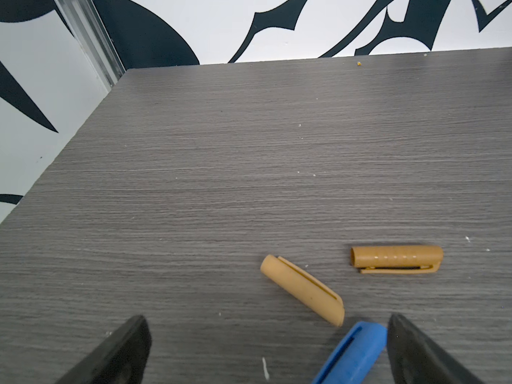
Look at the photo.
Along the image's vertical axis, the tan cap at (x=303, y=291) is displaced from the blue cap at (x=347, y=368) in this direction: up.
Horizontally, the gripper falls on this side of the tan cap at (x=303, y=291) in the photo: left
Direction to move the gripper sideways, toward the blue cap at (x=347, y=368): right.
